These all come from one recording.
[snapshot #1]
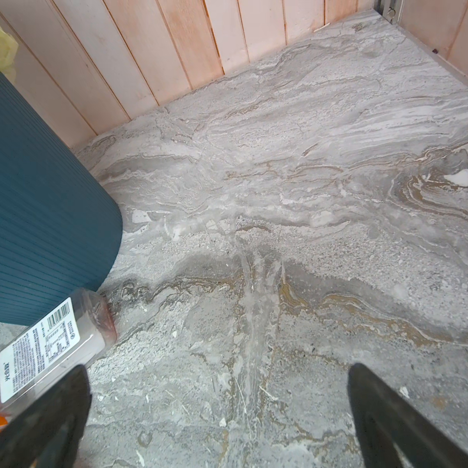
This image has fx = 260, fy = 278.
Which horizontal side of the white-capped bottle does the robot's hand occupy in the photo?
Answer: Right.
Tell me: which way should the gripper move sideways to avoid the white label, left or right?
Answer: Right.
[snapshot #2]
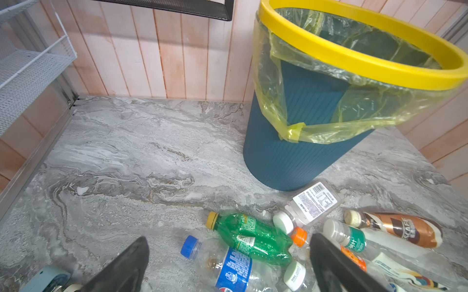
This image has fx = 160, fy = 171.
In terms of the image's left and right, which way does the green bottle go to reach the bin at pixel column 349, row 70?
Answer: Right.
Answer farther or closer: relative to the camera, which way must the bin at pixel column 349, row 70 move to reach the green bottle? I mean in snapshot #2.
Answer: Farther.
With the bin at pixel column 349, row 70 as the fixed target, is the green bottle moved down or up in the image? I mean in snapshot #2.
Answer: Up.
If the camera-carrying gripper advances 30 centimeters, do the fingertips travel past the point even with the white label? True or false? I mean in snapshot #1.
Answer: True.
